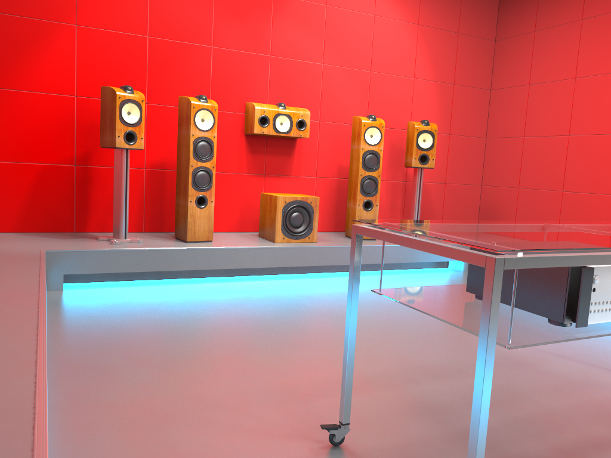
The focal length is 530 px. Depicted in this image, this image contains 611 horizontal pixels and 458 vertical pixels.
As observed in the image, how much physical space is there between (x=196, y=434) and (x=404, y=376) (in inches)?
36.7

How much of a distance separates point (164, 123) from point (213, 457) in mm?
3143

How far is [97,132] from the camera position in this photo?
155 inches

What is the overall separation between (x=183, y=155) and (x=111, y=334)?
165 cm

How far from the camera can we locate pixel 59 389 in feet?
6.17

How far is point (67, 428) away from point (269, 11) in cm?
371

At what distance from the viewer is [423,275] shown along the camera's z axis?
14.4 ft

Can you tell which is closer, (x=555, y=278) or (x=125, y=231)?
(x=555, y=278)

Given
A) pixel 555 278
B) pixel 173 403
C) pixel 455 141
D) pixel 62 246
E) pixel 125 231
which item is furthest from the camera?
pixel 455 141

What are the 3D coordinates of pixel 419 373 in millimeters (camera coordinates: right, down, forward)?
(478, 608, 2223)

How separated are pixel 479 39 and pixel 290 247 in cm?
319

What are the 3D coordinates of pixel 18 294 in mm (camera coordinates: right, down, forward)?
(-1175, 267, 2164)

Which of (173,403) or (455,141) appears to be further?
(455,141)

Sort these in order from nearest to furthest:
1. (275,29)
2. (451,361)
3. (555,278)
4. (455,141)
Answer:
(555,278), (451,361), (275,29), (455,141)

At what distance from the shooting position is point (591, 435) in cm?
176

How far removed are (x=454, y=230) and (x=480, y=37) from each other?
4.69 metres

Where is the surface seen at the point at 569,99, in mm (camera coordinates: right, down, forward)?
(2358, -1159, 4725)

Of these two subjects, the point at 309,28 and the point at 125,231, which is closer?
the point at 125,231

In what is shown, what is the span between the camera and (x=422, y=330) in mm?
2848

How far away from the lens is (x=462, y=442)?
166cm

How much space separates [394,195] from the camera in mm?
5187

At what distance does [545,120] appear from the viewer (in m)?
4.95

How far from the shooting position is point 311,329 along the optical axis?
108 inches
